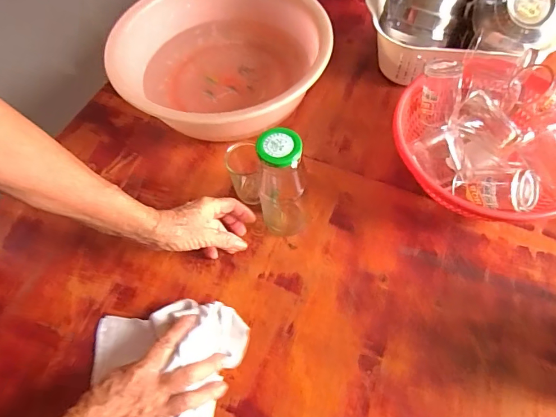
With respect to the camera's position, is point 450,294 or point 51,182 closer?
point 51,182

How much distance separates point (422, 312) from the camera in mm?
505

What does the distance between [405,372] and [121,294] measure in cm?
36.5

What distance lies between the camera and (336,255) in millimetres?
549

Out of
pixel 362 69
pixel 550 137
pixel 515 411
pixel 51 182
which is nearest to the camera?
pixel 51 182

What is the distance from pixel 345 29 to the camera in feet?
2.565

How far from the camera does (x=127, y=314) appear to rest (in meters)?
0.529

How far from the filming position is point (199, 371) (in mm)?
450

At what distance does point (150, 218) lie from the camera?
0.456m

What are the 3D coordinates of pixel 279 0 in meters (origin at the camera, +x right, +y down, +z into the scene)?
(0.004, -0.355, 0.701)

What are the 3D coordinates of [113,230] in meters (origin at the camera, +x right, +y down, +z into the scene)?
(-0.174, 0.023, 0.451)

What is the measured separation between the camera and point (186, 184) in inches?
24.63

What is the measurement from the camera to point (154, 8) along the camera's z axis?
696 millimetres

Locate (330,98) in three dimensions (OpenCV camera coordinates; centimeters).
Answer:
(8.9, -18.5, 68.8)

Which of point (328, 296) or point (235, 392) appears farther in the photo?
point (328, 296)

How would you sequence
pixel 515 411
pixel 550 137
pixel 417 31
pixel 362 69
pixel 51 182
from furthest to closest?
pixel 362 69 → pixel 417 31 → pixel 550 137 → pixel 515 411 → pixel 51 182

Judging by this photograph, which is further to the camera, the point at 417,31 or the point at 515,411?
the point at 417,31

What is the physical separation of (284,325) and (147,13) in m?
0.539

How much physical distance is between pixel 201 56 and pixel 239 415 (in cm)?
56.9

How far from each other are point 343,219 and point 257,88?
270mm

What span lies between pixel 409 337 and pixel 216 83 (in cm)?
49.7

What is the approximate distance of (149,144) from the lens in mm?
678

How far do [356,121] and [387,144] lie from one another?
63mm
